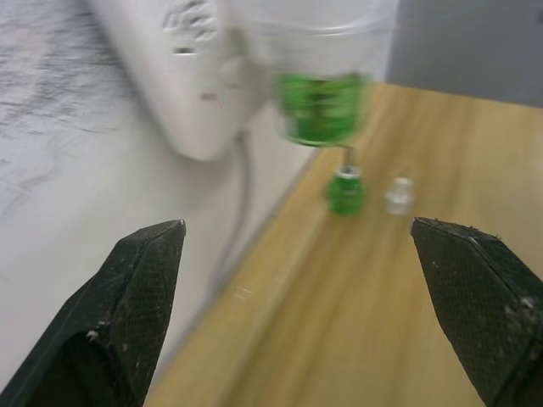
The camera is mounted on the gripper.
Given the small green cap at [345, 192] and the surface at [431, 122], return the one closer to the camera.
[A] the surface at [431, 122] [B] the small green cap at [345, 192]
[B]
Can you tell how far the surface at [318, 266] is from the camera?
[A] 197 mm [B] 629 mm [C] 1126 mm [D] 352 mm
[D]
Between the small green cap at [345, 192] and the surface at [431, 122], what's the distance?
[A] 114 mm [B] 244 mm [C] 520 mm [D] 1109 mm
[B]
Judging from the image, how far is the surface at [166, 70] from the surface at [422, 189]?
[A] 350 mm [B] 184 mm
[A]
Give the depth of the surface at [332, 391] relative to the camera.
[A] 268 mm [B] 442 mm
[A]
